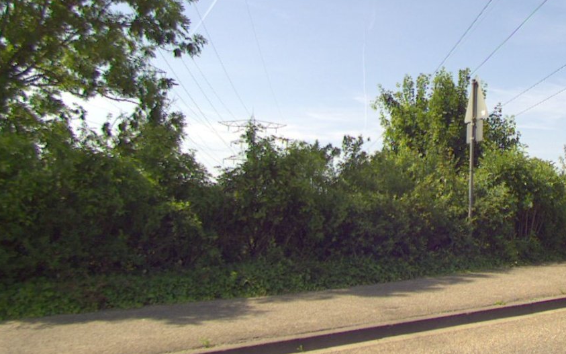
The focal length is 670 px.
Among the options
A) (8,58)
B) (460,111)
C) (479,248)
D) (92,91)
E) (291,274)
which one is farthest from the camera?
(460,111)

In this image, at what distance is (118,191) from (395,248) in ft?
13.0

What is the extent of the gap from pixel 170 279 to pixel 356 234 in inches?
106

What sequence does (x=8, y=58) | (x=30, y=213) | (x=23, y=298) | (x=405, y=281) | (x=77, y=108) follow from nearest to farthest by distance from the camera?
1. (x=23, y=298)
2. (x=30, y=213)
3. (x=405, y=281)
4. (x=8, y=58)
5. (x=77, y=108)

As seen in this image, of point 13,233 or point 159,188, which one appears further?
point 159,188

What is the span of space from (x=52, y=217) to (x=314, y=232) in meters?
3.64

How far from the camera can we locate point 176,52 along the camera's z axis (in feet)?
43.5

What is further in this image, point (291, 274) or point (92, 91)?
point (92, 91)

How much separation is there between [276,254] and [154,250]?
4.92 ft

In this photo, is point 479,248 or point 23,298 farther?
point 479,248

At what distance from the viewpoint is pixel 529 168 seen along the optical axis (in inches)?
457

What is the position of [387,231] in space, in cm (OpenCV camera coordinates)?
(154, 77, 970)

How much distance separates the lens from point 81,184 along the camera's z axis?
26.2 feet

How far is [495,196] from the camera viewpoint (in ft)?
36.8

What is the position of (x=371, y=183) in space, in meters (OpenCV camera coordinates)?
(1.33, 0.09, 9.82)

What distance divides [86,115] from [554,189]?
971cm

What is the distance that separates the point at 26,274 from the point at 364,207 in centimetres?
421

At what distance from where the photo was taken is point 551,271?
9903 mm

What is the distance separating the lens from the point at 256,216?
877 cm

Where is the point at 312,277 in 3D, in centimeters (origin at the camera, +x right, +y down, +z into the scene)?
(40, 123, 852)

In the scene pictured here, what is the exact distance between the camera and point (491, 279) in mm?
9136

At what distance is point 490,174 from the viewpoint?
1154 centimetres

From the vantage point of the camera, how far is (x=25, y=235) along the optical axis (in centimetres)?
759
